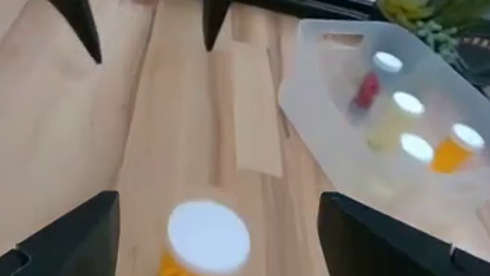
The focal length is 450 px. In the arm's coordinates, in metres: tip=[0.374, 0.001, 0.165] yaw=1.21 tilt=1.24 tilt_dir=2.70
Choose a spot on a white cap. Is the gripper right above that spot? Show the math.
White cap: at (208, 237)
Where the gripper would land: below the picture
Offset right in the picture ~ 0.027 m
Offset up in the picture ~ 0.071 m
Picture right, in the arm's axes = (cos(yaw), sin(yaw)) = (cos(1.21), sin(1.21)) = (0.353, 0.936)
Picture up, in the arm's axes = (-sin(yaw), cos(yaw)) = (-0.936, 0.353)
Move = offset right * picture right + offset up * picture up = 0.027 * (0.353, 0.936) + 0.071 * (-0.936, 0.353) = (-0.057, 0.050) m
New position = tip + move = (0.374, 0.001) + (-0.057, 0.050) = (0.317, 0.051) m
Distance to move = sqrt((-0.057)**2 + 0.050**2) = 0.076 m
Lined up (within 0.02 m)? 0.076 >= 0.02, so no
